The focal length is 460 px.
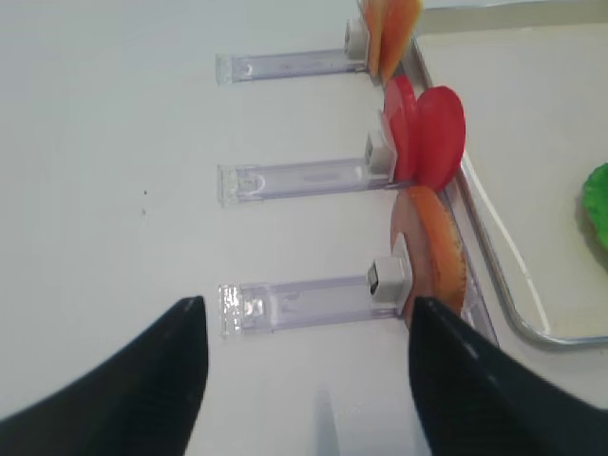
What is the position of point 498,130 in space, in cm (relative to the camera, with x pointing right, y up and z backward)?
(17.4, 6.9, -42.2)

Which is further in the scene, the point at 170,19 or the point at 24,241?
the point at 170,19

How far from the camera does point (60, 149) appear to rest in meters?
0.42

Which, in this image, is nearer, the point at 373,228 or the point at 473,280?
the point at 473,280

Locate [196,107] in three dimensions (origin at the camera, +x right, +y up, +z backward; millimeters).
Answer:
(-105, 95, -448)

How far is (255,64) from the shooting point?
0.48 metres

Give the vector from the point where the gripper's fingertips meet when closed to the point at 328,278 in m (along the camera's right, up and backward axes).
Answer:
(0.016, -0.026, -0.226)

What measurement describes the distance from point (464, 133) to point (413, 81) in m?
0.15

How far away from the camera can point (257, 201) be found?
38.7 centimetres

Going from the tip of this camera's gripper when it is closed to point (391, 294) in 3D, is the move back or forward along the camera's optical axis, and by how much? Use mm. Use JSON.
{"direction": "forward", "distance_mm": 188}

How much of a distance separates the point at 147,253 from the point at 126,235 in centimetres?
2.6

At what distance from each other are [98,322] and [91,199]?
110 mm

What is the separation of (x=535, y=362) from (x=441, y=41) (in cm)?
33.2

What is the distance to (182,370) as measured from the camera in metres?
0.10

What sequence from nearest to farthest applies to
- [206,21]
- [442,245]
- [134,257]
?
[442,245], [134,257], [206,21]

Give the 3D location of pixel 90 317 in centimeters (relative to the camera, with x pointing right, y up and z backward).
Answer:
(-15.2, -7.9, -33.4)

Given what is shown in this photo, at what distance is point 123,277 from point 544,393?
1.070ft

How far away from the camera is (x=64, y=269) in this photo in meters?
0.35

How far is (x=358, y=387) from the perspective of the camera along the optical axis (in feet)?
1.00

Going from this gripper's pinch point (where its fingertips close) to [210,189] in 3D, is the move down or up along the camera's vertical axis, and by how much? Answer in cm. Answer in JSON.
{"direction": "up", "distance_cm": 4.3}

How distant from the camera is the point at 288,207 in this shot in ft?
1.26

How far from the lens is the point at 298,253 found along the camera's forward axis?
1.180 ft

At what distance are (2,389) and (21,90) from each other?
294 millimetres

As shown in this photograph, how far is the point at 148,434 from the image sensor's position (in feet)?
0.26

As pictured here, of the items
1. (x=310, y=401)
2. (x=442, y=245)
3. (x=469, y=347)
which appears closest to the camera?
(x=469, y=347)

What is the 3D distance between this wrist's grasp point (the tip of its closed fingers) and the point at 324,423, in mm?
203

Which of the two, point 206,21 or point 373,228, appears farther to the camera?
point 206,21
